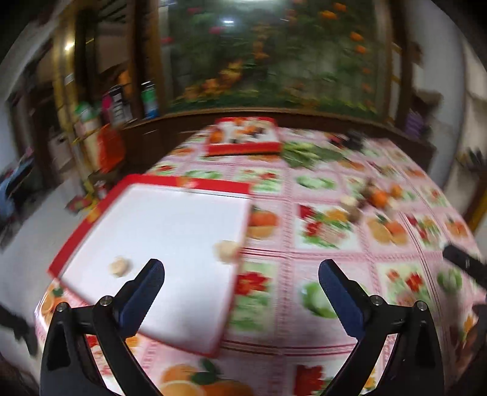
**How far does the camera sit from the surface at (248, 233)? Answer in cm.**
Approx. 26.5 cm.

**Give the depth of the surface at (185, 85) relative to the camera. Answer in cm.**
Approx. 120.2 cm.

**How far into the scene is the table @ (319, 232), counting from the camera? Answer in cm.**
Approx. 25.8 cm.

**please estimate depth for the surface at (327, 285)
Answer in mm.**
Approx. 92 mm.

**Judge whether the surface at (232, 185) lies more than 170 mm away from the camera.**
Yes.

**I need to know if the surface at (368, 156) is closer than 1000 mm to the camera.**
Yes.

